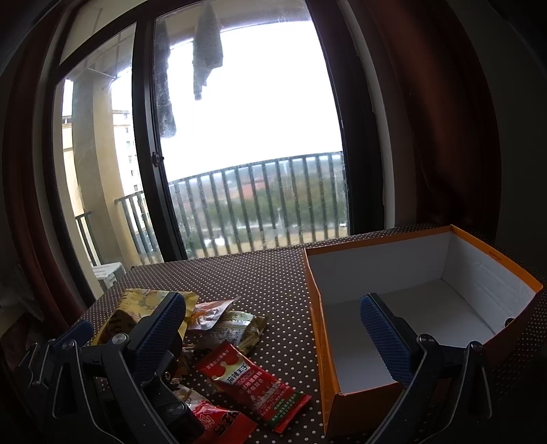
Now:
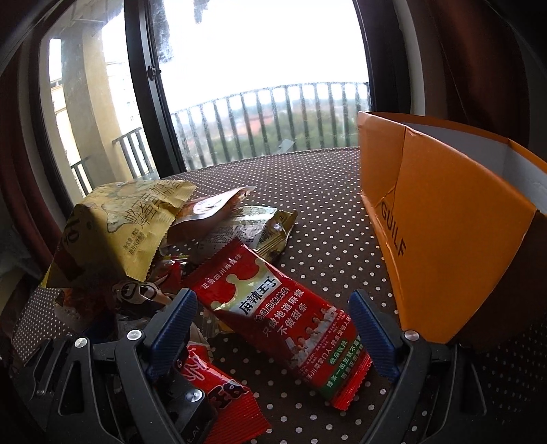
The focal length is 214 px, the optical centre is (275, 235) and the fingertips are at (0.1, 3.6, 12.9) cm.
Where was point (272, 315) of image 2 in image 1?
[244, 384]
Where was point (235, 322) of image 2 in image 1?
[224, 387]
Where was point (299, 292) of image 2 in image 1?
[259, 373]
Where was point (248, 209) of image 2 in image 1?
[234, 315]
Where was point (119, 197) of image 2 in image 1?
[148, 307]
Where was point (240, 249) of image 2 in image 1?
[228, 347]
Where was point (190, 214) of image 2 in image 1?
[196, 323]
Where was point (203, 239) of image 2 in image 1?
[205, 335]
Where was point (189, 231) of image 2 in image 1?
[195, 331]
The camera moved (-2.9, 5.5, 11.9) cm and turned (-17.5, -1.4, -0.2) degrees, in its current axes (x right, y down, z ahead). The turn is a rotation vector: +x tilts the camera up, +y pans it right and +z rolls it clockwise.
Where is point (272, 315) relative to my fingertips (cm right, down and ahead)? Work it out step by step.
In image 1: (244, 384)
Lens distortion: too large to triangulate
Depth by eye ≈ 12.4 cm
Right of the camera ≈ -0.2 cm
Down from the camera ≈ 4.9 cm
Offset = (right, down, depth) - fingertips = (-0.2, 4.9, 12.4) - (0.1, 3.6, 12.9) = (-0.3, 1.3, -0.5) cm
If I closed now, would that point be between the fingertips? maybe
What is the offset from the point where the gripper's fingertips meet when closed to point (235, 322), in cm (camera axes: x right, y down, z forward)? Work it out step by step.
In image 1: (224, 387)
Lens distortion: too large to triangulate
Depth by eye ≈ 12.7 cm
Right of the camera ≈ -2.6 cm
Down from the camera ≈ 5.6 cm
Offset = (right, down, depth) - fingertips = (-2.6, 5.6, 12.7) - (0.1, 3.6, 12.9) = (-2.7, 2.0, -0.2) cm
If I closed now, would that point be between the fingertips? no
